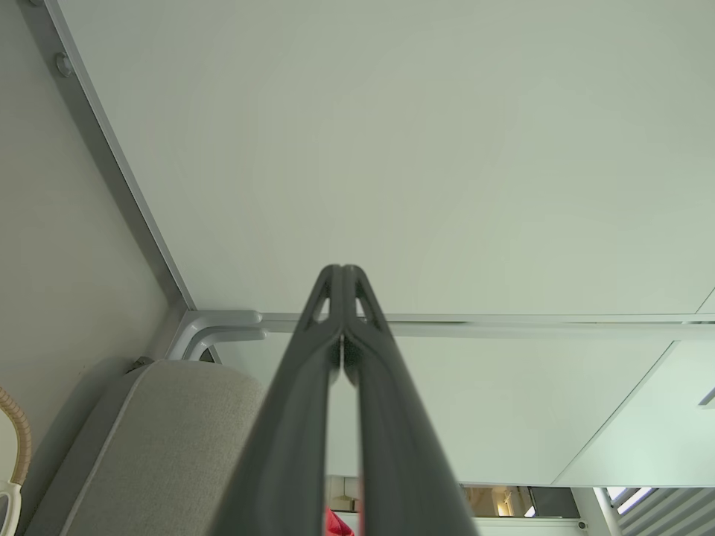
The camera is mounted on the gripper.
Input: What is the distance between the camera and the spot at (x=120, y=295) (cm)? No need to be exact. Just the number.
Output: 74
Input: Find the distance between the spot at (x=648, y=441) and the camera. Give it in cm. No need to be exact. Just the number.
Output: 113
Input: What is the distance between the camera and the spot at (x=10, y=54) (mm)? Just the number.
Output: 513
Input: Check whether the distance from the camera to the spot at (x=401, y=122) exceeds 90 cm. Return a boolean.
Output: False
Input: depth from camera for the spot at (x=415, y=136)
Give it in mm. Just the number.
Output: 625
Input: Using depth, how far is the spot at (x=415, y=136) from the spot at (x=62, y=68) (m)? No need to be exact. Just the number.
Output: 0.59
